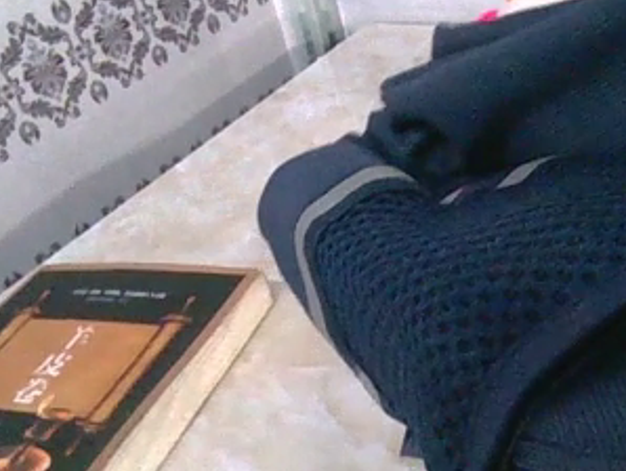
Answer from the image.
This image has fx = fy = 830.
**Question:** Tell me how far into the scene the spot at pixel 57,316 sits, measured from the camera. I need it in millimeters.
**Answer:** Somewhere near 426 millimeters.

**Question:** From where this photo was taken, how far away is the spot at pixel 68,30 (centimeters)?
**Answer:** About 58.9 centimeters from the camera.

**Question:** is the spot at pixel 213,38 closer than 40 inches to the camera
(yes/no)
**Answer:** Yes

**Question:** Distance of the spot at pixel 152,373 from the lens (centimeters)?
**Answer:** Its depth is about 36.2 centimeters.

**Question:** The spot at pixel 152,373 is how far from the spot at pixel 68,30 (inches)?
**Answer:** My estimate is 12.2 inches.

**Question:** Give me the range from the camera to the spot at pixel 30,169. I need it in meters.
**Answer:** Its depth is about 0.579 meters.

